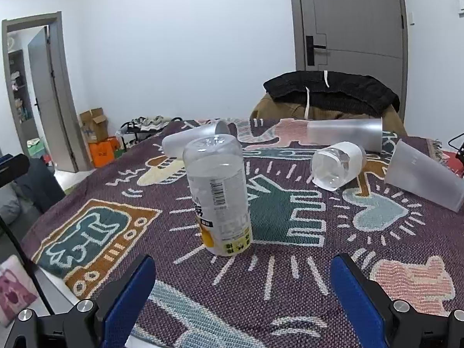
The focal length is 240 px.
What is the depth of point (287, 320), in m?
0.19
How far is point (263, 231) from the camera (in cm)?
30.6
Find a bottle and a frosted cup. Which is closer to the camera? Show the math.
Bottle: pixel (213, 159), depth ≈ 22.2 cm
Frosted cup: pixel (413, 171), depth ≈ 31.7 cm
Comparison: 22.2 < 31.7
Closer to the camera: bottle
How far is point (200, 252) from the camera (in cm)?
28.2
